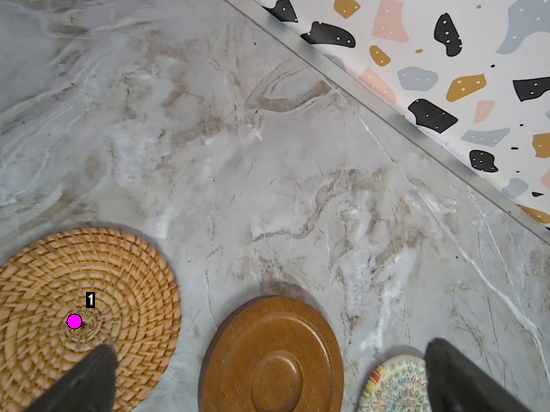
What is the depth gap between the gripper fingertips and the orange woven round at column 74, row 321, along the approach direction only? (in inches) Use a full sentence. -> The axial distance from the jaws to the orange woven round at column 74, row 321 is 3 inches.
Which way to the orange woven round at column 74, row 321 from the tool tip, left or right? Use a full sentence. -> To center on the orange woven round at column 74, row 321, the arm must translate left.
